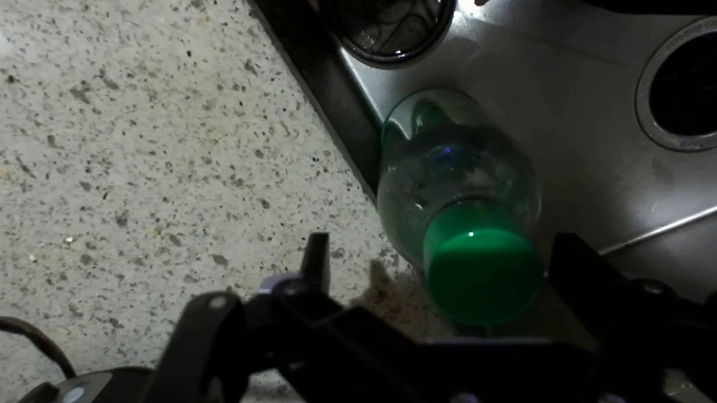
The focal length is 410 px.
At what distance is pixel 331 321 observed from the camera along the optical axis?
0.09m

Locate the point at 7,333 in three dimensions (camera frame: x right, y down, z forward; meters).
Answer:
(-0.278, 0.103, 0.323)

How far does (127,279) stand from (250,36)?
0.627ft

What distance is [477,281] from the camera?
0.487 feet

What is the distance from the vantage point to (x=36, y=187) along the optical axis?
266mm

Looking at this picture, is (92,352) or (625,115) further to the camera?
(625,115)

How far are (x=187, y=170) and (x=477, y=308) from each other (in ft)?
0.62

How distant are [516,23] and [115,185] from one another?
1.085ft

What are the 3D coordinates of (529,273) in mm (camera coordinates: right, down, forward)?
(59, 25, 145)

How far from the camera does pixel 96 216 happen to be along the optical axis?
271mm

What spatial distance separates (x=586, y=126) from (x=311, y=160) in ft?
0.91

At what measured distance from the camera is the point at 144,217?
10.53 inches

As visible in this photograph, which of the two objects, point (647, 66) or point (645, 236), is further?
point (645, 236)

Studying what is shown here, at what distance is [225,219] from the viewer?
26.2 cm

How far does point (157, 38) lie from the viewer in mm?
221

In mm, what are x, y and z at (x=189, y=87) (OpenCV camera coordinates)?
(-96, -65, 230)

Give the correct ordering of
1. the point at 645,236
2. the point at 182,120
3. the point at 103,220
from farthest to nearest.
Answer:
the point at 645,236 → the point at 103,220 → the point at 182,120

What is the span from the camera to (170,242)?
0.898ft

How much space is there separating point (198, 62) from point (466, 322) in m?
0.19

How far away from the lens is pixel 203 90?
23.1cm

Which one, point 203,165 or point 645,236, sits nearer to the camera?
point 203,165

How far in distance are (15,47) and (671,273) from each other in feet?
1.76

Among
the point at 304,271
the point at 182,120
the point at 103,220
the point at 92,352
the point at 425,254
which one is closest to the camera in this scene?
the point at 304,271
